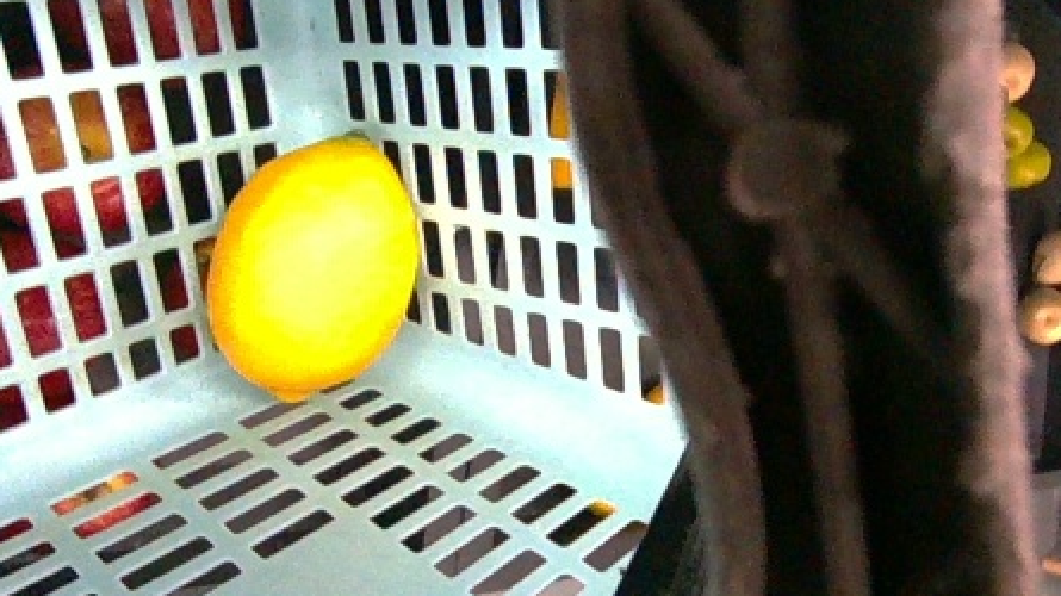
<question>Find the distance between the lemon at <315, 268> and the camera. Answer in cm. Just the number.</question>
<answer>30.9</answer>
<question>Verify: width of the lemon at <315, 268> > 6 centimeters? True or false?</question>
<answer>True</answer>
